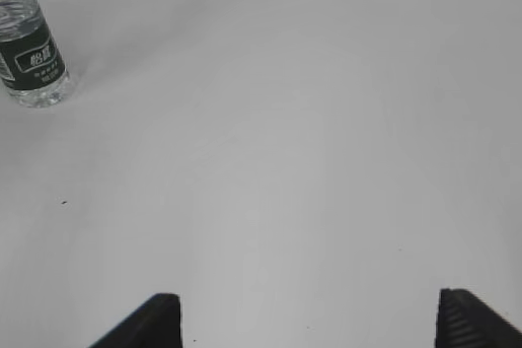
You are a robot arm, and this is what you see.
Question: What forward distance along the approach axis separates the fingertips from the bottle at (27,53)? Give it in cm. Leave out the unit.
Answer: 36.9

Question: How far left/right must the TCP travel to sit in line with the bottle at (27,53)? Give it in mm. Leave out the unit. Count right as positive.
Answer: -242

